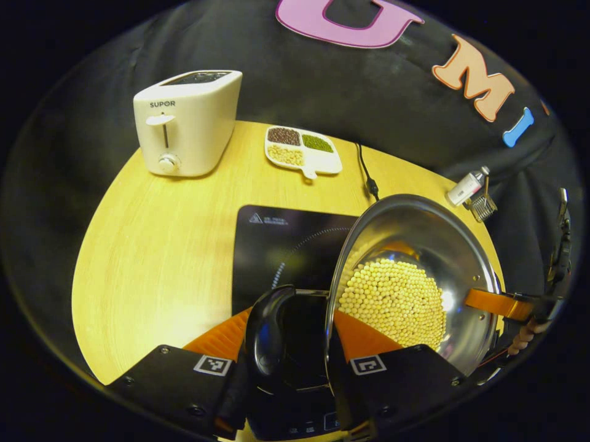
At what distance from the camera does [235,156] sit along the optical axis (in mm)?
318

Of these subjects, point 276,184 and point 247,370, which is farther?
point 276,184

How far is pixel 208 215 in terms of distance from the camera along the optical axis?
9.39 inches

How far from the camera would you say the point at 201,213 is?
0.776 feet

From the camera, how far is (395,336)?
0.15 meters

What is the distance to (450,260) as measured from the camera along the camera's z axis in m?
0.20

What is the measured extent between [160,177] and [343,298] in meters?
0.31

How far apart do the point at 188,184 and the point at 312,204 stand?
7.56 inches

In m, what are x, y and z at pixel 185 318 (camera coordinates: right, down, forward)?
(-0.114, 0.116, 0.157)

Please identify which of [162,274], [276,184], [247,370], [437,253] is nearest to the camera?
[247,370]

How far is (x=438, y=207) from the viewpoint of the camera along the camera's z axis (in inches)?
6.82

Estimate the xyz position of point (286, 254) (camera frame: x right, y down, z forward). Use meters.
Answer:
(-0.008, 0.036, 0.184)

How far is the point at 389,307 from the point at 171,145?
33.5 centimetres

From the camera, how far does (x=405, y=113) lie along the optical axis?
37.0cm

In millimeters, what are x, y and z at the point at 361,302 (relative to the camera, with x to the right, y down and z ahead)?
(65, 89, 167)

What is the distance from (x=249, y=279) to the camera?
16.1 centimetres

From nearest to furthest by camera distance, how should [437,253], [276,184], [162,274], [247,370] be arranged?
[247,370]
[162,274]
[437,253]
[276,184]

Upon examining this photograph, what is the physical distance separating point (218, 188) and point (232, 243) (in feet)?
0.34

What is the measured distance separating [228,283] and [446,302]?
284 mm

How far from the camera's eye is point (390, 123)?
41.0cm

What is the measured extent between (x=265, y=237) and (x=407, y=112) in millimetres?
494

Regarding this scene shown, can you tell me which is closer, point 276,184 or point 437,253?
point 437,253
